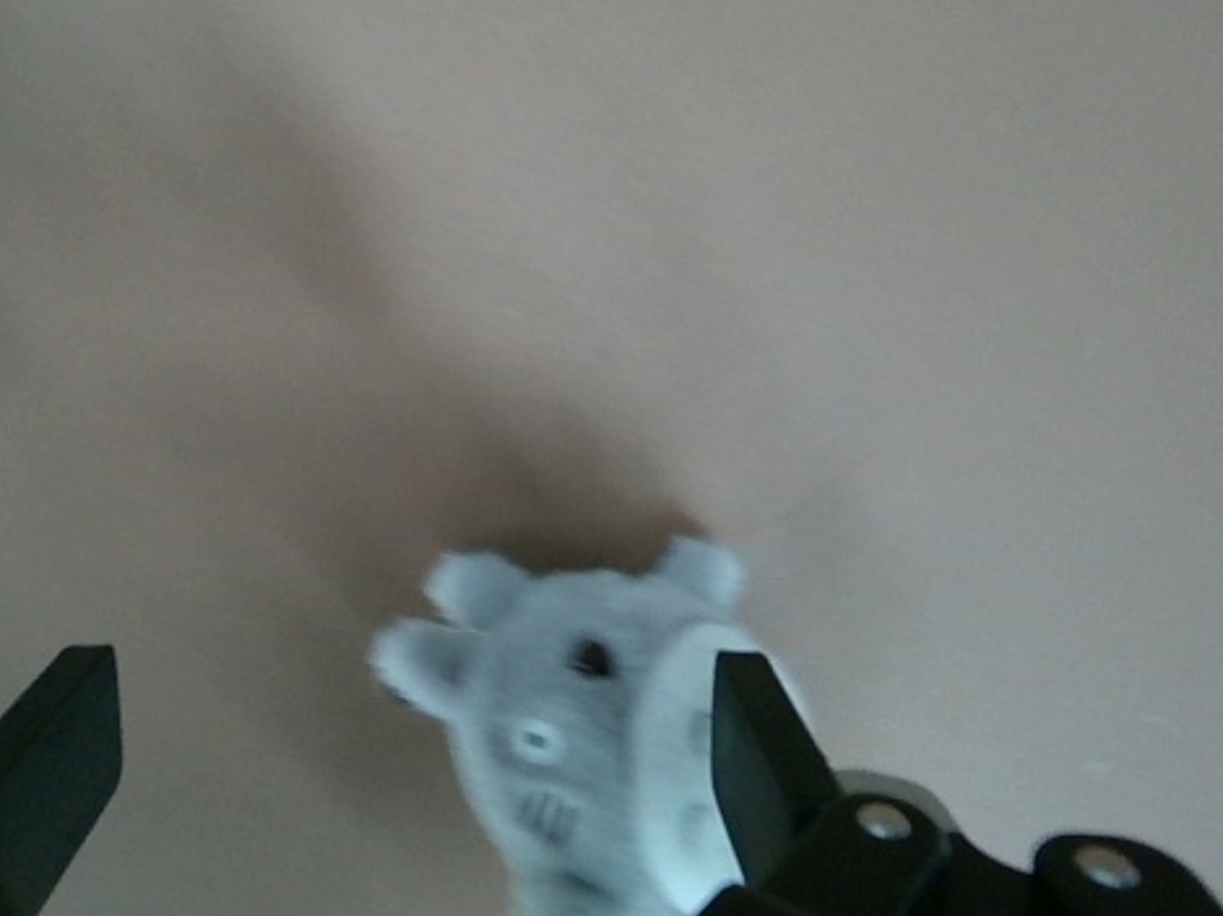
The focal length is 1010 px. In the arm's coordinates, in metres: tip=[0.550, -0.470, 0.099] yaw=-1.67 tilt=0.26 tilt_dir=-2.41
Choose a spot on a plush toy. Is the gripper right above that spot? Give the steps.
Plush toy: at (565, 680)
Spot straight below the gripper: (362, 468)
Offset right in the picture ≈ 0.035 m
Offset up in the picture ≈ -0.023 m
Picture right, in the arm's axes = (cos(yaw), sin(yaw)) = (cos(-1.67), sin(-1.67)) = (-0.099, -0.995)
Picture up, in the arm's axes = (-sin(yaw), cos(yaw)) = (0.995, -0.099)
Move = offset right · picture right + offset up · picture up = 0.035 · (-0.099, -0.995) + (-0.023) · (0.995, -0.099) = (-0.026, -0.033) m
Target = tip + move = (0.550, -0.470) + (-0.026, -0.033) = (0.524, -0.503) m
Distance to move = √((-0.026)² + (-0.033)²) = 0.042 m
Lined up (within 0.02 m)? 0.042 ≥ 0.02, so no
